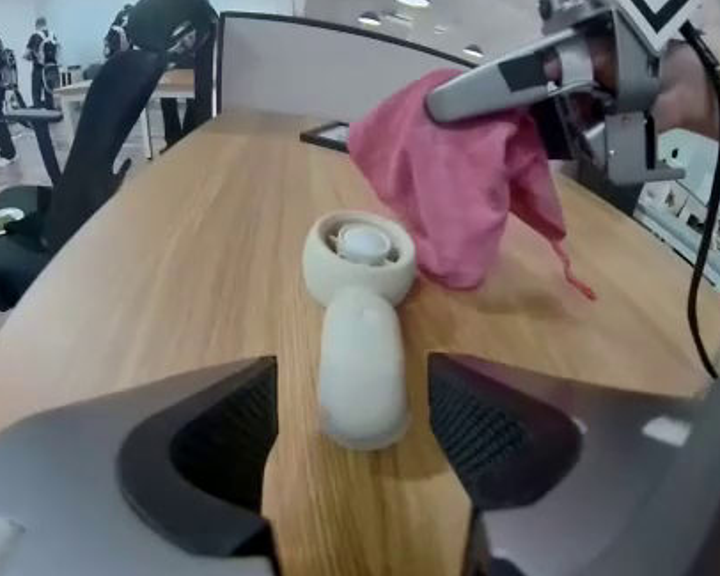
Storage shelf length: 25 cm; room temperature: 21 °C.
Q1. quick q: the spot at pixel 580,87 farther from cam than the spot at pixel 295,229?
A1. no

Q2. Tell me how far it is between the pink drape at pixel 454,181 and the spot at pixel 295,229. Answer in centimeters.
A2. Estimated: 14.6 cm.

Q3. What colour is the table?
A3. The table is light brown.

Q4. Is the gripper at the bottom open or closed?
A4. The gripper is open.

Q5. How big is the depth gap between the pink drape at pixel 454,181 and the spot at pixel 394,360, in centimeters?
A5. I'd say 3.8 cm.

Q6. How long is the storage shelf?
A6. 25 cm

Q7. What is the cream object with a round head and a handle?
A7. A handheld fan

